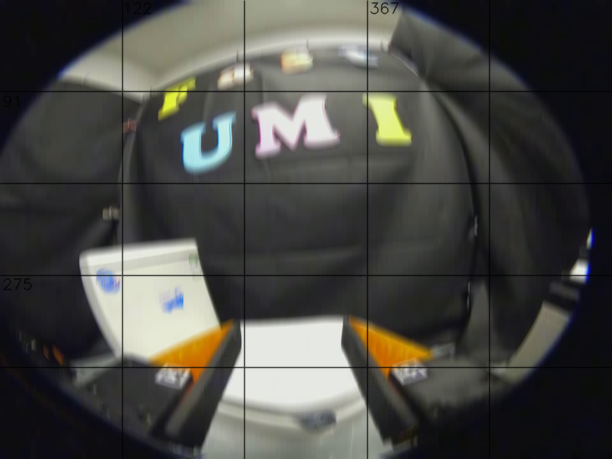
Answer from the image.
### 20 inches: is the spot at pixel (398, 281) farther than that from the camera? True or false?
true

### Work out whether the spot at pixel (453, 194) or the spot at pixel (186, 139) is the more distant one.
spot at pixel (186, 139)

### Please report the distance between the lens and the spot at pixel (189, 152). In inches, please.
33

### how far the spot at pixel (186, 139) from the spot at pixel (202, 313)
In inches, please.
38

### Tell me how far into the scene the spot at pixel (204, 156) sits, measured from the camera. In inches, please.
33

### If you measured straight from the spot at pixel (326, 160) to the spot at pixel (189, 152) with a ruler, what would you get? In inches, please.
26

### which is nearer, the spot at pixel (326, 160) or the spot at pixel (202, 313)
spot at pixel (202, 313)

